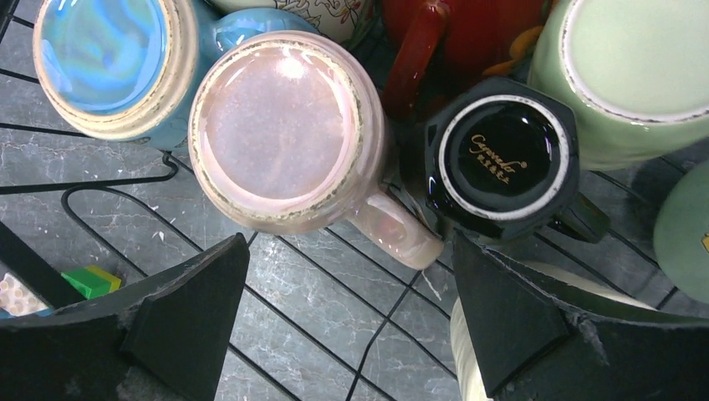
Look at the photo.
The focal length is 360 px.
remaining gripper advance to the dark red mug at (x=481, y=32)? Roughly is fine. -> 10 centimetres
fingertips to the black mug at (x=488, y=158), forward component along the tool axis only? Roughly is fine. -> 2 centimetres
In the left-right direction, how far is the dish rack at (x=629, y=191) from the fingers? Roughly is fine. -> 19 centimetres to the right
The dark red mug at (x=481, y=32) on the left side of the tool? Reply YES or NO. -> NO
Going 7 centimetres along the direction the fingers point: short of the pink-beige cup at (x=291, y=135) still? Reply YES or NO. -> NO
